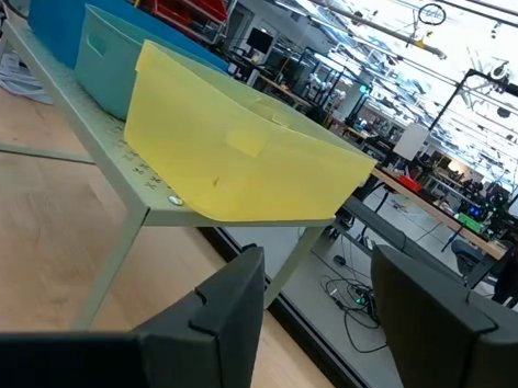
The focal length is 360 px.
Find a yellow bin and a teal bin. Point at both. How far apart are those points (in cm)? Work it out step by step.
Yellow bin: at (252, 163), depth ≈ 19.1 cm
Teal bin: at (113, 38), depth ≈ 25.2 cm
Offset across the image ≈ 14.2 cm
Depth offset = 25.2 - 19.1 = 6.1 cm
Distance = sqrt(offset across the image^2 + depth offset^2) = sqrt(14.2^2 + 6.1^2) = 15.5 cm
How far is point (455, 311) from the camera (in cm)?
6.4
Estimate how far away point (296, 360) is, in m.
0.378
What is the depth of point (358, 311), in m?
2.417
